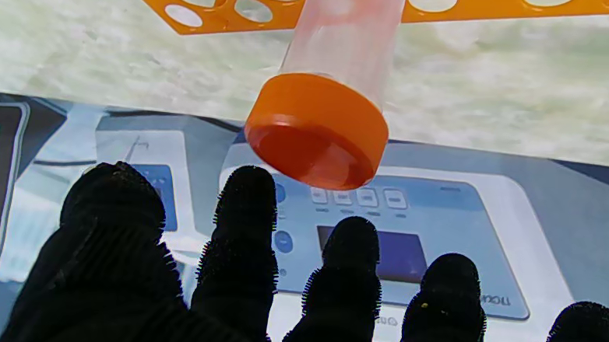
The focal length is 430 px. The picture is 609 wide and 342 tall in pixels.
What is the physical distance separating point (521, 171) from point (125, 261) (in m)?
0.607

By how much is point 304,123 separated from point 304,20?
0.037 m

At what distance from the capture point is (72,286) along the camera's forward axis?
0.067 metres

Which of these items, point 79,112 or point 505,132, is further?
point 79,112

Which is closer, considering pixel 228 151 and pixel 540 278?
pixel 540 278

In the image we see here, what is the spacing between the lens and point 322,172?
108 mm

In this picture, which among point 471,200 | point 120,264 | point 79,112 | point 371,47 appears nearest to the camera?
point 120,264

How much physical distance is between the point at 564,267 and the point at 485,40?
0.423 meters

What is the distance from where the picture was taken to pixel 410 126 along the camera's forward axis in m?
0.373

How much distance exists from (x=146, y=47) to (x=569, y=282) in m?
0.555

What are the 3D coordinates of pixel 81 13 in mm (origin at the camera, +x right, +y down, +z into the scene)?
(-165, -117, 319)

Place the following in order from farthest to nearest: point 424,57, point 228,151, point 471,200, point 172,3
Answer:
1. point 228,151
2. point 471,200
3. point 424,57
4. point 172,3

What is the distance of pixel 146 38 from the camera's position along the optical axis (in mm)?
332

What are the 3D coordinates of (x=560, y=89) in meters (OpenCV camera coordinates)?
(0.166, -0.053, 0.274)

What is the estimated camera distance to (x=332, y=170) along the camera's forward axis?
0.106 m

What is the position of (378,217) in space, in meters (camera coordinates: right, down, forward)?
(0.101, 0.063, 0.581)

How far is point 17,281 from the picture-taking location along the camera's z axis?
62.0 cm

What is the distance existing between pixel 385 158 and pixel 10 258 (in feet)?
1.887

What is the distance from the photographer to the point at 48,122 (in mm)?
719

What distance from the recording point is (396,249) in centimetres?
56.3

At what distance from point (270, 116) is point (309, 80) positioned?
1.2 cm

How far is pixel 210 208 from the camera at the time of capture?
617 millimetres

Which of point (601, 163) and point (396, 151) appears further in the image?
point (396, 151)
